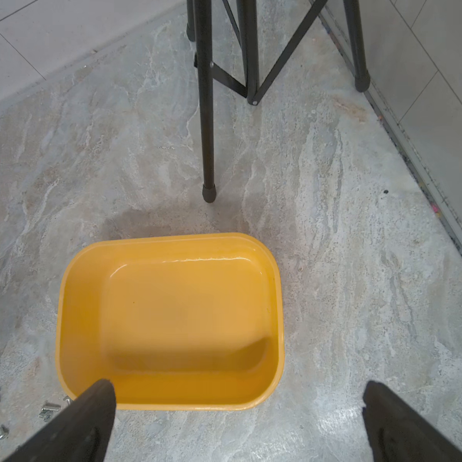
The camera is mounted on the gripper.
- how far up or down should you move the gripper, in its own frame, to line up on the yellow storage box at (183, 395)?
- A correction of 17.6cm down.
- On which side, left or right, of the fingers is the yellow storage box at (183, 395)?
- The answer is left.
- Question for the scene: gripper goes 20cm ahead in its facing direction — is the yellow storage box at (183, 395) still beyond it? (yes/no)
- no
